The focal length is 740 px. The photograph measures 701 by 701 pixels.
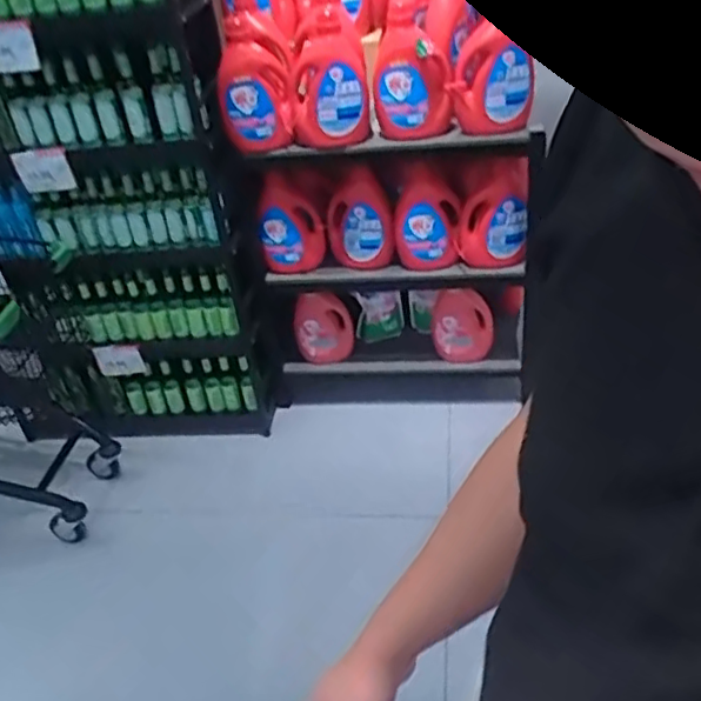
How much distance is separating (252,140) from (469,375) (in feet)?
3.284

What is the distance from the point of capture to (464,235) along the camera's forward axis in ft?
6.889

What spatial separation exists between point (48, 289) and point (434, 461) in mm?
1303

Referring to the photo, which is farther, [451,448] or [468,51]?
[451,448]

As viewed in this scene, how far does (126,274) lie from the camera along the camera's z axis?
215.2cm

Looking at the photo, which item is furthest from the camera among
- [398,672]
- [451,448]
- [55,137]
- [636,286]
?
[451,448]

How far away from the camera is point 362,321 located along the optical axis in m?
2.507

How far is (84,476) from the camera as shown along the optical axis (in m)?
2.306

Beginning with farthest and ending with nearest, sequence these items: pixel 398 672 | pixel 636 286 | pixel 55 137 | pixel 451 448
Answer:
pixel 451 448 > pixel 55 137 > pixel 398 672 > pixel 636 286

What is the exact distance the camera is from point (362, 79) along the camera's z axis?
1.919 m

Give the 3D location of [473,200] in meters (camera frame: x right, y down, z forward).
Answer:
(0.341, -0.416, 2.062)

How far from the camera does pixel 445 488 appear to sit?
2.465 meters

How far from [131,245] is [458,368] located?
3.530 feet

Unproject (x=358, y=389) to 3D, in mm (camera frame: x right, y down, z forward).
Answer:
(25, 131, 2465)

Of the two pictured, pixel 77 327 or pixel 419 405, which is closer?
pixel 77 327

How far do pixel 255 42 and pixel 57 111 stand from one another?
0.494 m

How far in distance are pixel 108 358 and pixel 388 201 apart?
0.985 meters

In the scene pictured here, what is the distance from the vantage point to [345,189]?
208.3 centimetres

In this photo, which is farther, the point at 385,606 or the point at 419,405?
the point at 419,405

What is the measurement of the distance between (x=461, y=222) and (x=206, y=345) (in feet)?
2.758

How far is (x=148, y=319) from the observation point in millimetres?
2250

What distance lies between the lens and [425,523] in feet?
7.961

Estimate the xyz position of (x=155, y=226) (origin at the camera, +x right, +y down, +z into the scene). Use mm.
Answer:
(-529, -337, 2023)
